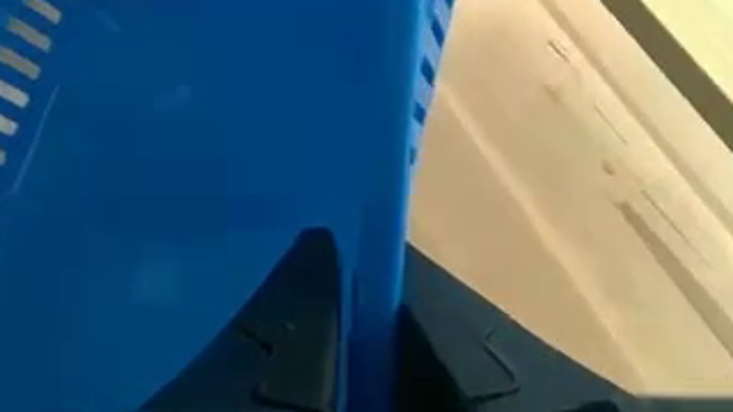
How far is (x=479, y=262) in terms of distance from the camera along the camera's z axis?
0.349 m

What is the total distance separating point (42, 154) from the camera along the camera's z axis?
169mm

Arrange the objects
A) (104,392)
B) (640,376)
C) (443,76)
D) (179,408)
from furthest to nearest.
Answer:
(443,76)
(640,376)
(104,392)
(179,408)

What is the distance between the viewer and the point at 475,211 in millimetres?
359

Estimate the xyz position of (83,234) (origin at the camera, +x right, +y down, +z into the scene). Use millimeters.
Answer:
(-65, 7, 164)

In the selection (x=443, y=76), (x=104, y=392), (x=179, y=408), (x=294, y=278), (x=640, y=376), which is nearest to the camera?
(x=179, y=408)

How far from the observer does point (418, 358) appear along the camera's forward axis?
0.074m

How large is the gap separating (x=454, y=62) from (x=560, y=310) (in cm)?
13.5

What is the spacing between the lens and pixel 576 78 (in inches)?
16.05

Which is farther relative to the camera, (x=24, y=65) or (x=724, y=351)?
(x=724, y=351)

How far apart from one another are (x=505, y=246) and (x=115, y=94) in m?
0.227

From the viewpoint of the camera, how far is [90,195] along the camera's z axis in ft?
0.544

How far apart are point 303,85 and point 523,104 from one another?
0.247 m

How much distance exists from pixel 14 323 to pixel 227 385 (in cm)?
12.0

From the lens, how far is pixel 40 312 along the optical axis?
0.161 m

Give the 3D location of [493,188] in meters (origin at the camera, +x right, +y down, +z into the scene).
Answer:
(0.060, -0.009, 0.367)

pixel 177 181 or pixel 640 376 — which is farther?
pixel 640 376

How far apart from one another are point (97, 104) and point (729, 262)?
12.66 inches

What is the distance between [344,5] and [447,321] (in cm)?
10.9

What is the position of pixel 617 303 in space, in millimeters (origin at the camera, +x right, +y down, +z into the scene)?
(112, 43, 357)

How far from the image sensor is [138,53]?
0.171m

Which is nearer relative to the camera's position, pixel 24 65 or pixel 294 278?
pixel 294 278

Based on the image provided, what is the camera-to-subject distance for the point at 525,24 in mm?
415
